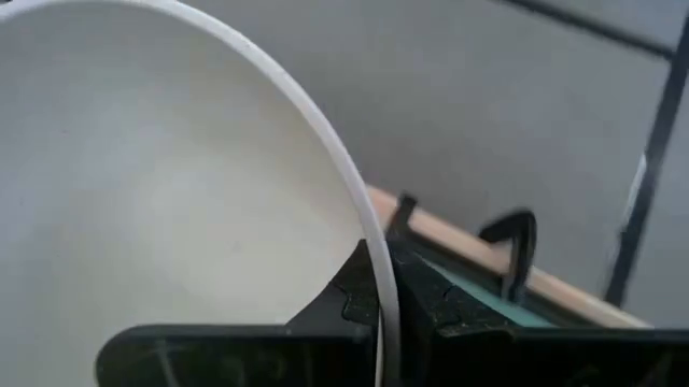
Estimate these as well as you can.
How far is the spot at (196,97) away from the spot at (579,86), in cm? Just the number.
163

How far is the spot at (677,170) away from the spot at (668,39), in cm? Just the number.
59

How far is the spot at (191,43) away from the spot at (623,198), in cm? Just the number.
154

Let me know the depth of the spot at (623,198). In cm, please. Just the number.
123

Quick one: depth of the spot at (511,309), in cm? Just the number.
36

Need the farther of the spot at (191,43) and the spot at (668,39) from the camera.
spot at (668,39)

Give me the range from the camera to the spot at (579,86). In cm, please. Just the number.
136

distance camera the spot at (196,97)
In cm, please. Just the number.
11

